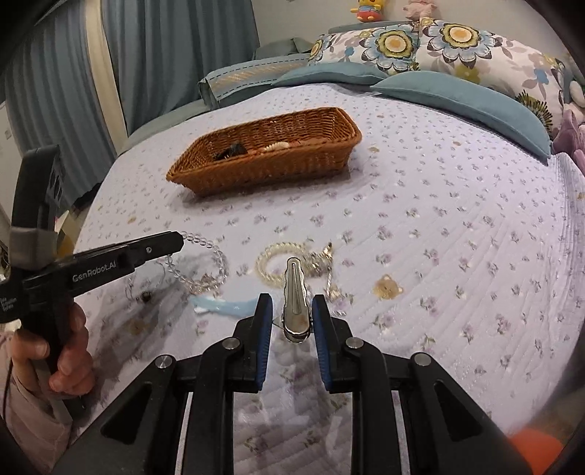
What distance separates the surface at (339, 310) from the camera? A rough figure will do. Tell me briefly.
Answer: Roughly 0.16 meters.
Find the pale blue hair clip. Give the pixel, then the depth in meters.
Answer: (223, 305), 0.18 meters
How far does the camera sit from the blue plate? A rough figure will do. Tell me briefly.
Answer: I'd need a view that shows the blue plate, and this one doesn't.
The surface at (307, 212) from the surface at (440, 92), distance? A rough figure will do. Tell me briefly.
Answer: Roughly 0.63 meters in a straight line.
